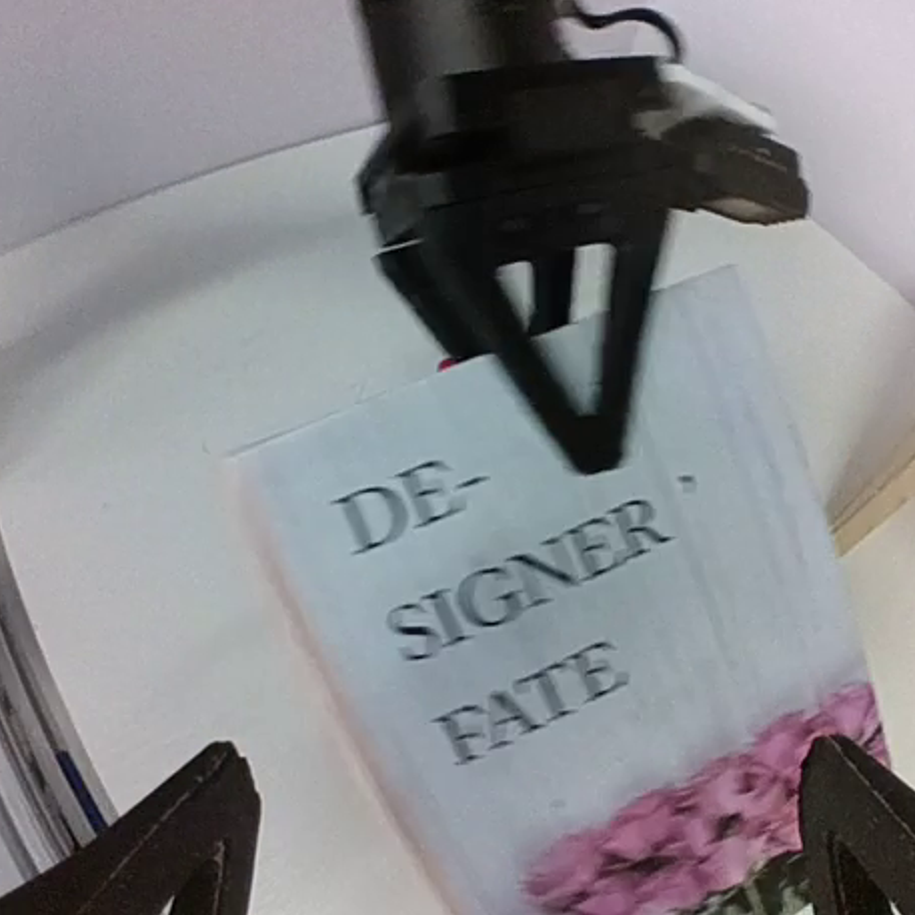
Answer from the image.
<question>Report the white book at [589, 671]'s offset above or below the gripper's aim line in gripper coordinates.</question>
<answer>Down 53 mm</answer>
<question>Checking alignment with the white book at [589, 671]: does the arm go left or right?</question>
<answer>Right</answer>
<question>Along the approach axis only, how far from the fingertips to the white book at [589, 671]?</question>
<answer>76 mm</answer>
